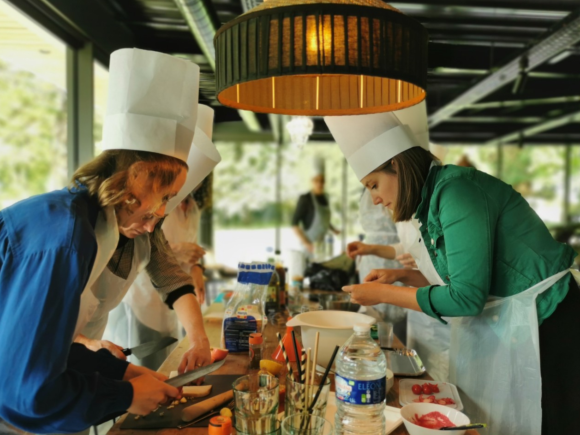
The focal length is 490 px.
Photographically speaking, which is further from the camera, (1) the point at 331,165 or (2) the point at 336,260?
(1) the point at 331,165

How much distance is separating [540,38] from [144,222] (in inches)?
137

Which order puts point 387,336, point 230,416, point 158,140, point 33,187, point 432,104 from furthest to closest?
1. point 432,104
2. point 33,187
3. point 387,336
4. point 158,140
5. point 230,416

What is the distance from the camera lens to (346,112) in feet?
4.25

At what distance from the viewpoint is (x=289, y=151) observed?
8030mm

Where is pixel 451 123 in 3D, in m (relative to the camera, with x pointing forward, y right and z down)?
(8.67, 2.90, -1.68)

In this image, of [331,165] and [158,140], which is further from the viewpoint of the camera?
[331,165]

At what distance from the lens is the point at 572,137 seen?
8.89 metres

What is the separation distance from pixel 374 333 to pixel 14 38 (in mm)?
2722

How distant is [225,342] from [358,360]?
31.9 inches

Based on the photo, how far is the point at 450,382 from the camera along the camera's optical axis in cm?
180

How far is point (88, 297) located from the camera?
1267 mm

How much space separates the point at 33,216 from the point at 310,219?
203 inches

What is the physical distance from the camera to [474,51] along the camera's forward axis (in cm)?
469

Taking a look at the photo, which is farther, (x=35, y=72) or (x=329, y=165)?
(x=329, y=165)

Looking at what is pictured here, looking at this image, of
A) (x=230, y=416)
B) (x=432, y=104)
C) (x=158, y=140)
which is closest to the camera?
(x=230, y=416)

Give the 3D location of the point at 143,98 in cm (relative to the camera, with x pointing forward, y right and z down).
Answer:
(140, -42, -34)

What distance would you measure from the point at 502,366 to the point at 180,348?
1.14 meters

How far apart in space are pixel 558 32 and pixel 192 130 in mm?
3025

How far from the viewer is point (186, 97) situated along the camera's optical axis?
147 centimetres

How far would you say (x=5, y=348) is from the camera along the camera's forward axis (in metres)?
0.92

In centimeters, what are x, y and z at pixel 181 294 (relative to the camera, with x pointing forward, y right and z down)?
(183, -41, 29)

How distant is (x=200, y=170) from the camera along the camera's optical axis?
86.8 inches
